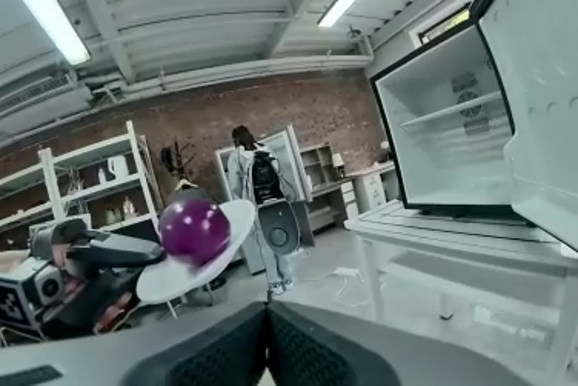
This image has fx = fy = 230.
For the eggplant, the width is 47 mm.
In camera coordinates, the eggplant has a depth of 136 mm.
